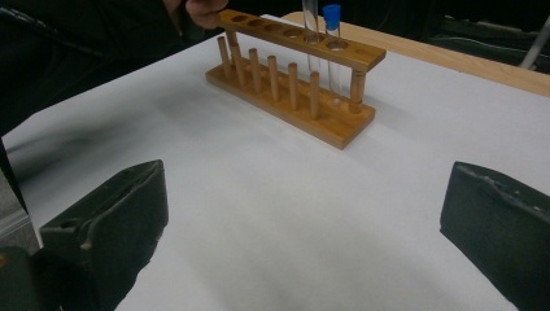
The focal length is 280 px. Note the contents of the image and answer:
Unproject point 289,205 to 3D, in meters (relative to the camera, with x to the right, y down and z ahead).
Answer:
(0.014, 0.046, 0.259)

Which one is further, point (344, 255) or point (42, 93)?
point (42, 93)

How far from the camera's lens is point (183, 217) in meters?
0.261

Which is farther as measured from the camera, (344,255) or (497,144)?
(497,144)

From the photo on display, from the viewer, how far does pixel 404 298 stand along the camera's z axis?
0.196 metres

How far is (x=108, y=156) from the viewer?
331mm

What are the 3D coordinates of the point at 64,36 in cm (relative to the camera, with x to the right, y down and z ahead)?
(-19.2, -10.8, 25.5)

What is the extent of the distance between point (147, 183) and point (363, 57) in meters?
0.247

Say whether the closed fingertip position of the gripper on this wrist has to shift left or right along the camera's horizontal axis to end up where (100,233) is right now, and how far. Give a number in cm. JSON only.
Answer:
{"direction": "left", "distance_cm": 4.5}

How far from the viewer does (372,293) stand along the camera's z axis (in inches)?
7.86

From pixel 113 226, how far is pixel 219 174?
234 mm

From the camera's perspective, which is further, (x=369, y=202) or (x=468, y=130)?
(x=468, y=130)

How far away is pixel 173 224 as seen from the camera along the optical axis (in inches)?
10.07

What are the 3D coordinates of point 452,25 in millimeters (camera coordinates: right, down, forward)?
(1149, -841, 1810)

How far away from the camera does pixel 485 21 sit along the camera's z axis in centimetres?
175.9

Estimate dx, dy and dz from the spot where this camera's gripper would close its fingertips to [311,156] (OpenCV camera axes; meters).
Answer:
(0.031, -0.005, 0.187)

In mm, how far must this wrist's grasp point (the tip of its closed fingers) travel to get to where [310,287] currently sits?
132

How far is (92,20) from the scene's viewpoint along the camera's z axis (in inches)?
10.27

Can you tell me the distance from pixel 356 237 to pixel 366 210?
0.029 meters

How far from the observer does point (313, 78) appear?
0.922ft

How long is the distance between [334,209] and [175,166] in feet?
0.574

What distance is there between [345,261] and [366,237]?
0.089ft

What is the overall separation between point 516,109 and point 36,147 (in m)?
0.585

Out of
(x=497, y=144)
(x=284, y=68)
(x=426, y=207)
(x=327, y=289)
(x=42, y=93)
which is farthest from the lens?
(x=284, y=68)

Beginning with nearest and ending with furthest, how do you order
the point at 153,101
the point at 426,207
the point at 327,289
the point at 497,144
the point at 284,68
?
the point at 327,289
the point at 426,207
the point at 497,144
the point at 153,101
the point at 284,68

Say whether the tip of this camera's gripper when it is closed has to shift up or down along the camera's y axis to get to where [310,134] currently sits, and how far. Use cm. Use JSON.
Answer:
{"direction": "up", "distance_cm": 3.0}

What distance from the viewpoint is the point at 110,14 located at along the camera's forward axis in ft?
0.869
